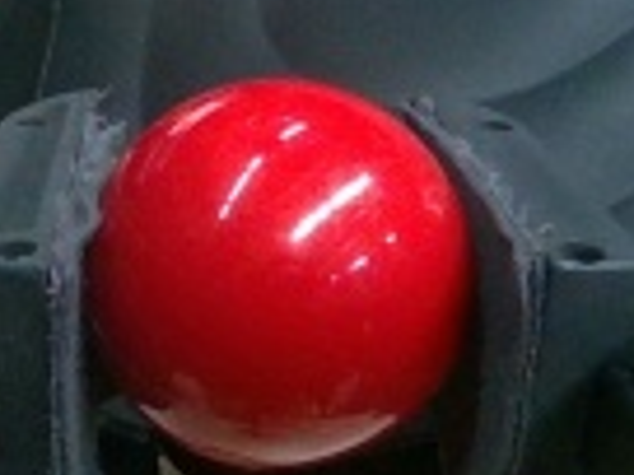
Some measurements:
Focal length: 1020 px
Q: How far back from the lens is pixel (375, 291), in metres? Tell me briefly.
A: That's 0.08 m.
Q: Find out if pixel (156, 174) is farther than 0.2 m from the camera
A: no
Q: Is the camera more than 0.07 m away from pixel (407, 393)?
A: yes
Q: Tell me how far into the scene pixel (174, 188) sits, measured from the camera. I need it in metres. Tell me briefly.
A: 0.09 m from the camera.
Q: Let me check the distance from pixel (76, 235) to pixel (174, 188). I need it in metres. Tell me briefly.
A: It's about 0.01 m.
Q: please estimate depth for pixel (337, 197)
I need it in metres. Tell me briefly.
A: It's about 0.08 m away.
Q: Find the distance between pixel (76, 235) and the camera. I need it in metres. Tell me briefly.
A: 0.08 m from the camera.
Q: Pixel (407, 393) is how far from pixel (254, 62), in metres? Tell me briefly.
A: ~0.10 m
